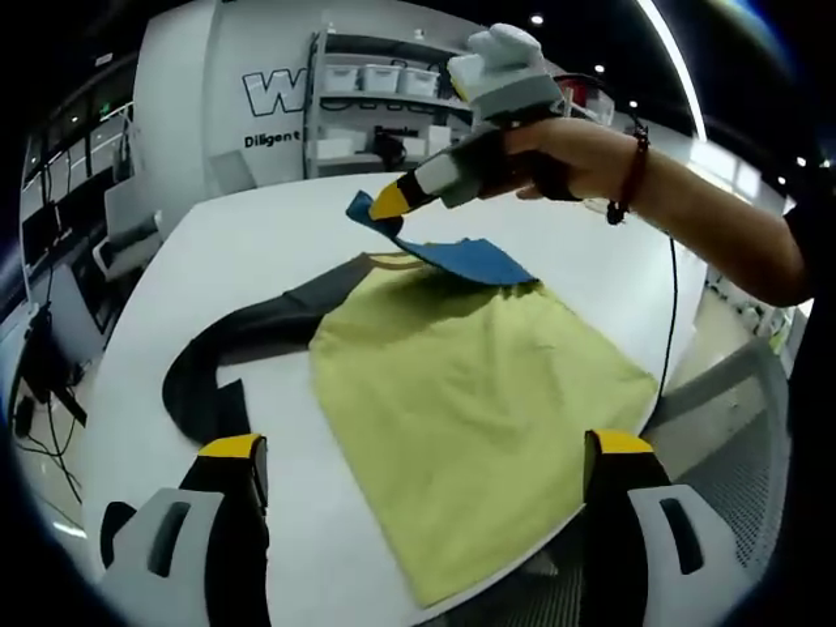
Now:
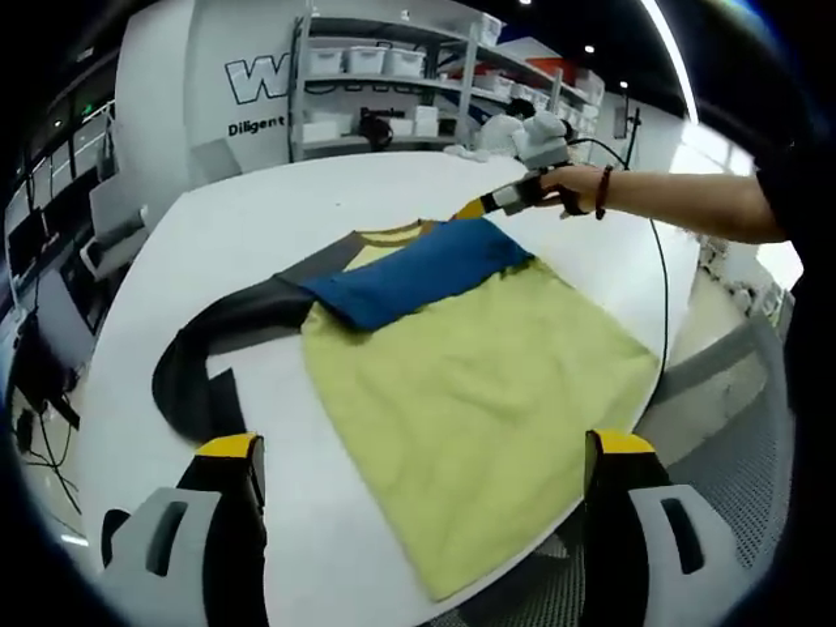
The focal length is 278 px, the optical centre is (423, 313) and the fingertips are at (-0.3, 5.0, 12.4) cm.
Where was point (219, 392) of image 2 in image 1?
[228, 402]
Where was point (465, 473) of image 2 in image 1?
[459, 487]
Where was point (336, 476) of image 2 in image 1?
[336, 486]
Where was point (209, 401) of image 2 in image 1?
[217, 409]
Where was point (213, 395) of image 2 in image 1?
[222, 403]
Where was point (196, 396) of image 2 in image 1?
[205, 403]
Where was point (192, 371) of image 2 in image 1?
[202, 380]
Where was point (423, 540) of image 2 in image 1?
[416, 549]
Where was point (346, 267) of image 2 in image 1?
[355, 287]
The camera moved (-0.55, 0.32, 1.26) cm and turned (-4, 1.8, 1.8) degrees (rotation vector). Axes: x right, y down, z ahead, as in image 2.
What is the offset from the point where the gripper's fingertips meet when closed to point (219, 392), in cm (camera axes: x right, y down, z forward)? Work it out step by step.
In image 1: (228, 402)
Lens distortion: too large to triangulate
Estimated depth ≈ 18.5 cm
Right of the camera ≈ -17.7 cm
Down from the camera ≈ 6.9 cm
From the fingertips = (right, down, depth) - fingertips = (-17.7, 6.9, 18.5) - (-0.3, 5.0, 12.4) = (-17.4, 1.9, 6.1) cm
Would closing now pinch that exact spot? no
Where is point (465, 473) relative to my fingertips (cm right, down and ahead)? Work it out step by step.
In image 1: (459, 487)
Lens distortion: too large to triangulate
Estimated depth ≈ 17.2 cm
Right of the camera ≈ 3.0 cm
Down from the camera ≈ 11.3 cm
From the fingertips = (right, down, depth) - fingertips = (3.0, 11.3, 17.2) - (-0.3, 5.0, 12.4) = (3.3, 6.3, 4.8) cm
Would closing now pinch that exact spot? no
